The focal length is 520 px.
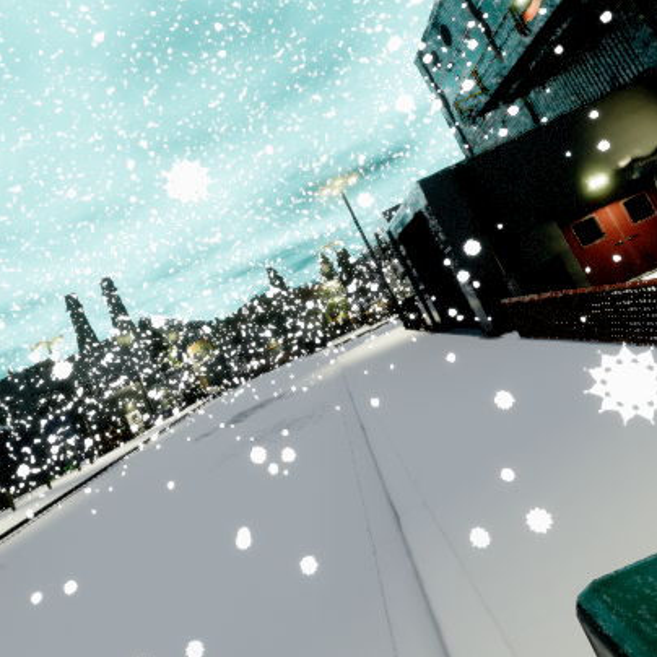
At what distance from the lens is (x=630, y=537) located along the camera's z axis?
4240 millimetres

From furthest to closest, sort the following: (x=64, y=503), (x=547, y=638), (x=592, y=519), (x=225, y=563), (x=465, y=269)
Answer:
(x=64, y=503)
(x=465, y=269)
(x=225, y=563)
(x=592, y=519)
(x=547, y=638)

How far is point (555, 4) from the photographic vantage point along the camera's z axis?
1371 centimetres

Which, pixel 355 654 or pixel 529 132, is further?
pixel 529 132

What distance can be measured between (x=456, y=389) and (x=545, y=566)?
6972 millimetres

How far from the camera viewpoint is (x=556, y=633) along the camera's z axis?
3.62m

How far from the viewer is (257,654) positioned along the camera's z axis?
5.33 meters

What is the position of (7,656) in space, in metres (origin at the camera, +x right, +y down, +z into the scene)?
(-4.94, 4.92, 8.18)

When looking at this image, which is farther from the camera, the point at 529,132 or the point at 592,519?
the point at 529,132

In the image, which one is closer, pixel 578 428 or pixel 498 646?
pixel 498 646

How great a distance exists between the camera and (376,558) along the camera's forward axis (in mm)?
6053

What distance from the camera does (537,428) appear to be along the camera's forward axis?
7111 millimetres

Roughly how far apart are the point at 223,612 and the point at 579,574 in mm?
4170

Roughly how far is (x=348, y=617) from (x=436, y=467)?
249 cm

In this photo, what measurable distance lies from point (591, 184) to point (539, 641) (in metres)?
14.4

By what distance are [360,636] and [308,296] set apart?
71105 millimetres

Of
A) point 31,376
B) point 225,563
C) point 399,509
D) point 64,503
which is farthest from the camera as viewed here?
point 31,376

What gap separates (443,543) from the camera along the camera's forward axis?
17.0 feet

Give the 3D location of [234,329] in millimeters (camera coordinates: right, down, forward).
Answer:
(-13970, -246, 75365)

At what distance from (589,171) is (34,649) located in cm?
1674

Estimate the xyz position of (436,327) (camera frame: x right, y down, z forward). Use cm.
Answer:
(449, -21, 2319)

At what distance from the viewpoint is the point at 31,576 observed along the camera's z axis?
12727 millimetres

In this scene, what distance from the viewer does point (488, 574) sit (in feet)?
14.8
